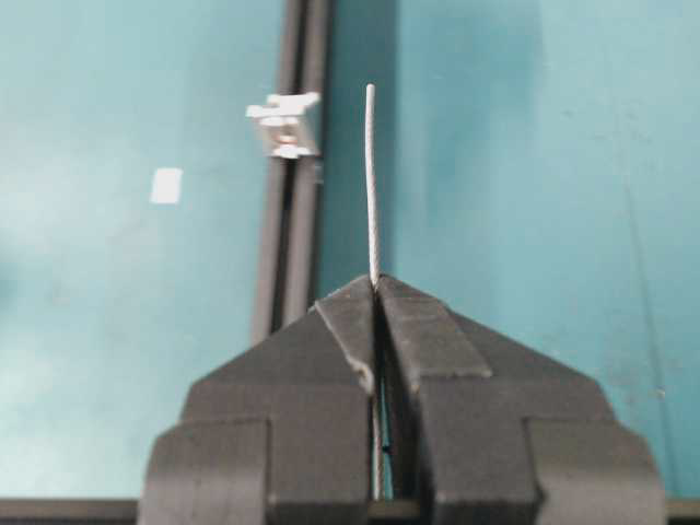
How far would I have to move to get from point column 299, row 265 to point column 486, row 94 in a straight line (cm)?
=> 12.6
Distance, point column 546, row 416 to point column 167, row 136 (cm)?
=> 28.7
please estimate depth for point column 61, row 288
Report lengths in cm.
=> 31.0
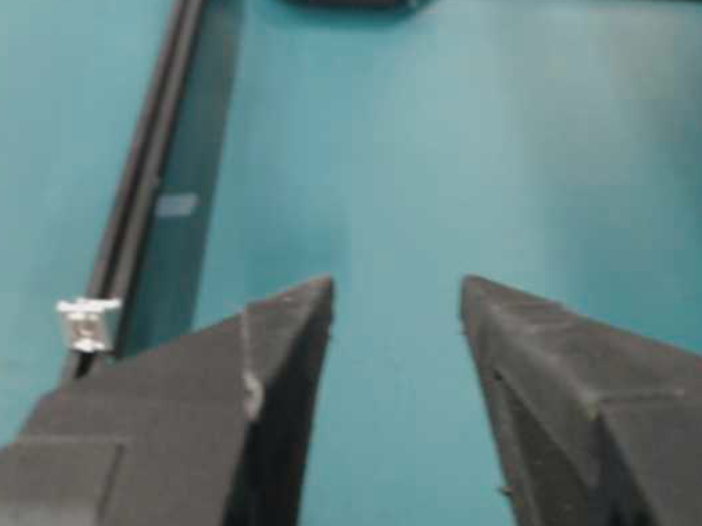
How far would I have to move to get from point column 204, row 28 to point column 654, row 416 in a straight line (cm)?
=> 61.3
Distance, point column 271, row 142 to point column 240, row 75 (cm)?
=> 7.8
please estimate depth for point column 240, row 75
Report lengths in cm.
=> 60.7
